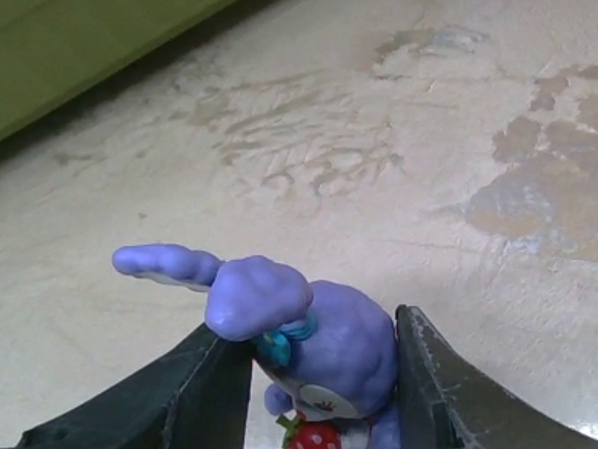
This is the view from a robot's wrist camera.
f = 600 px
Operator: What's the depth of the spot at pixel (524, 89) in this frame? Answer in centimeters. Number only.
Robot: 20.7
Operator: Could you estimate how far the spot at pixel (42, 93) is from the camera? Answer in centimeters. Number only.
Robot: 25.4
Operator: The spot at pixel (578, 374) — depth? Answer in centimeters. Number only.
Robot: 15.7
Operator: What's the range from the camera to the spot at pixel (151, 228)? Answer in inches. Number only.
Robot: 9.3
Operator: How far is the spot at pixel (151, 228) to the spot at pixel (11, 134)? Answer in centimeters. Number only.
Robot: 8.5
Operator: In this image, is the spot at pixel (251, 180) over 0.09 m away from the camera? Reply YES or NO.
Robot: YES
